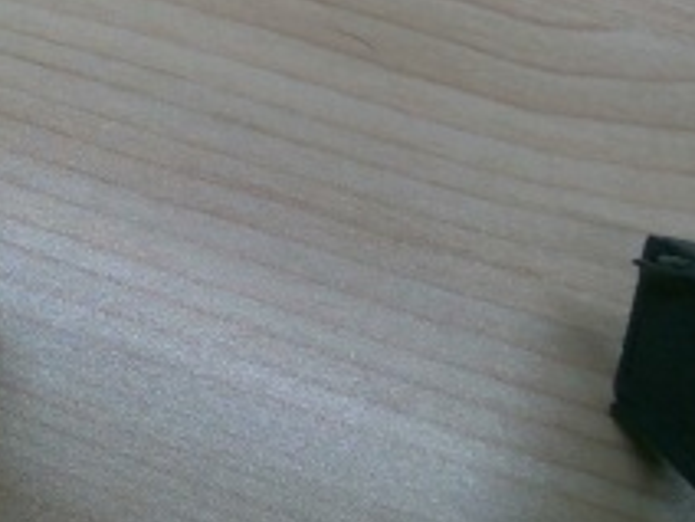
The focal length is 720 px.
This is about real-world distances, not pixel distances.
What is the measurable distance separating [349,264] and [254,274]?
1.4cm

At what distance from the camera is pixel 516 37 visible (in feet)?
0.415

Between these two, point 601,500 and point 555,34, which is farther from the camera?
point 555,34

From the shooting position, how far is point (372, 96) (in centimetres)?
11.7

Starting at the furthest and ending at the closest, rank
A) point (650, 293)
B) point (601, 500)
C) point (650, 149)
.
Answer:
1. point (650, 149)
2. point (601, 500)
3. point (650, 293)

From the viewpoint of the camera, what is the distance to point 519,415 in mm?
102

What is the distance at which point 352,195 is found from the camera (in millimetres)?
110

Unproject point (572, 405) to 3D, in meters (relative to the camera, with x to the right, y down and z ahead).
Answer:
(0.029, 0.019, 0.104)

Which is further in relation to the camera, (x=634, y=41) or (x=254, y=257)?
(x=634, y=41)

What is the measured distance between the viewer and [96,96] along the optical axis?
0.109 meters

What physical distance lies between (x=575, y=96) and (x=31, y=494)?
102mm

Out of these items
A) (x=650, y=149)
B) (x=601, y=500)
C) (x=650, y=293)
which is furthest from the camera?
(x=650, y=149)

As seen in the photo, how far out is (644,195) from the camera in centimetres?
11.8

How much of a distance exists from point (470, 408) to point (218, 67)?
0.214ft

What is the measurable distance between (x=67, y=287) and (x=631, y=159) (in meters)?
0.089

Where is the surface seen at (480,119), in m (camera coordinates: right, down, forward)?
(0.021, -0.023, 0.119)

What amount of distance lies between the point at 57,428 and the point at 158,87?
0.183 ft

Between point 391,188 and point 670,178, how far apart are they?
43mm

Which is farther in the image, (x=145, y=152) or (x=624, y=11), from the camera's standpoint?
(x=624, y=11)

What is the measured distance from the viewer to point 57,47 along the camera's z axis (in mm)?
112

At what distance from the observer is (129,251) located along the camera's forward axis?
10.1cm

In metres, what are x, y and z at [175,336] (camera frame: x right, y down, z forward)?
(-0.024, 0.011, 0.097)

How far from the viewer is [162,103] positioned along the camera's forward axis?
4.36 inches
